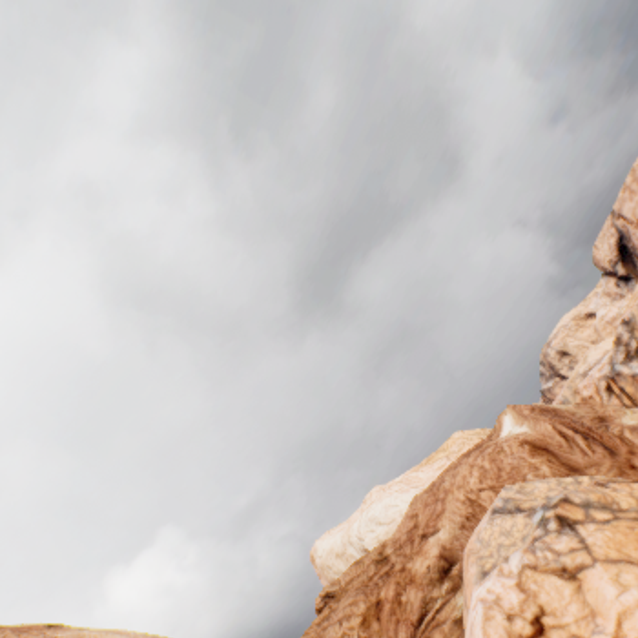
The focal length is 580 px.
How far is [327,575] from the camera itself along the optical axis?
126 ft

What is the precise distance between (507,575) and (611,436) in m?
11.0

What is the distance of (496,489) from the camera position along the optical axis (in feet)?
64.8

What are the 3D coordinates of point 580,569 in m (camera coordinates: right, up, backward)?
(5.94, -5.69, -12.04)

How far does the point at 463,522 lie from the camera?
1937 centimetres

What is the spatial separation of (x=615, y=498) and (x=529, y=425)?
7763 millimetres

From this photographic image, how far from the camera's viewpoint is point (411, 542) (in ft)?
70.6

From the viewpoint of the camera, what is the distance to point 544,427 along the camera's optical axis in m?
21.7

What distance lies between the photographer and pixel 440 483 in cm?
2309

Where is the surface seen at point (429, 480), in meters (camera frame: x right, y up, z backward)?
(6.82, -9.90, -33.89)

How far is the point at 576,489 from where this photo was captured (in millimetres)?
16271

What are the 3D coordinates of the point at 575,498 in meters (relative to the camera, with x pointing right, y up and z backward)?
(6.85, -4.81, -14.36)

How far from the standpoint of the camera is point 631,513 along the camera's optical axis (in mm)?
13679

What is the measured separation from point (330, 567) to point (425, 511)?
18.4 meters

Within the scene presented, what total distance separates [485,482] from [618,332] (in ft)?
120

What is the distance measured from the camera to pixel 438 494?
2199 centimetres
